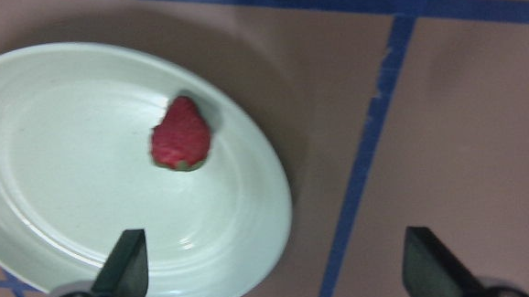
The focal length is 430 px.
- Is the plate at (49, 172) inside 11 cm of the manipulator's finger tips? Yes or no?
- No.
